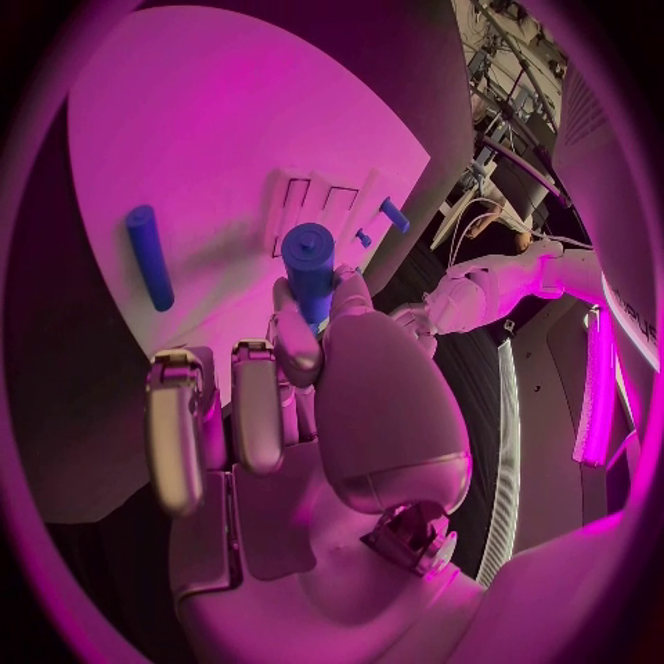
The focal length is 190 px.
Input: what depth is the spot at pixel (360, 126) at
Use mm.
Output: 115
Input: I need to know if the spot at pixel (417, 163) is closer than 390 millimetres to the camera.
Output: Yes
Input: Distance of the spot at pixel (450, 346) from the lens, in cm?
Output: 140.6
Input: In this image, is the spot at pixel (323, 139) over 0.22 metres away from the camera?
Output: No
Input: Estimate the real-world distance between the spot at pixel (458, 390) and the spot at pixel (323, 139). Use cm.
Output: 160.6
